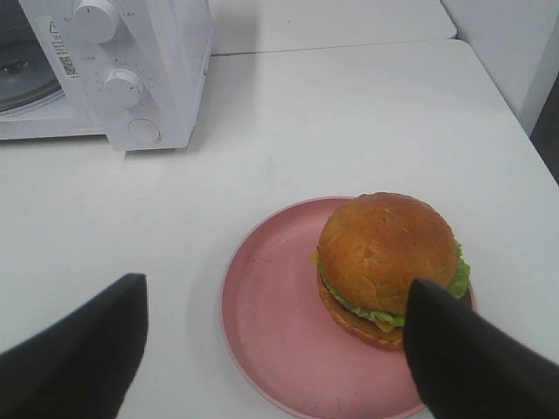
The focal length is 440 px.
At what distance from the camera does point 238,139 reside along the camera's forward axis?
0.560 meters

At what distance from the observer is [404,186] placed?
18.95 inches

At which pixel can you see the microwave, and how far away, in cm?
(167,52), 46.4 cm

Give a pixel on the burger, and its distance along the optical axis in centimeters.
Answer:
(388, 253), 30.7 centimeters

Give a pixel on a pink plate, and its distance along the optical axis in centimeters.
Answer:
(272, 324), 37.3 centimeters

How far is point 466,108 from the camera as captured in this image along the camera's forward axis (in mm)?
569

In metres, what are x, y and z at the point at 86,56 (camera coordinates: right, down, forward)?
(-0.195, -0.139, 0.445)

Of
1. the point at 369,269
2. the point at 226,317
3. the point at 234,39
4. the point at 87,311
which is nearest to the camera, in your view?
the point at 87,311

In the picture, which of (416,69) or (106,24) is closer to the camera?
(106,24)

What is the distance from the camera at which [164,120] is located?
503 millimetres

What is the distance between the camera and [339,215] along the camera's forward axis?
0.349m

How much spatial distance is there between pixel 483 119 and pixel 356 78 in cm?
18.1

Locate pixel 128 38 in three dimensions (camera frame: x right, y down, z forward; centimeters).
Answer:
(-14.8, -15.1, 43.1)

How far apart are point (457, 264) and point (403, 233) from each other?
5.0 centimetres

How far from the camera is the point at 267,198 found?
1.583 ft

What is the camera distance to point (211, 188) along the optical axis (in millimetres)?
501

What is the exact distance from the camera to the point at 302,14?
78.9 centimetres

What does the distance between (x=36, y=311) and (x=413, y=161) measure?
0.418 meters

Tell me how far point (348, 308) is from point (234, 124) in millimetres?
328

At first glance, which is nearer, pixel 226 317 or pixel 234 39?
pixel 226 317
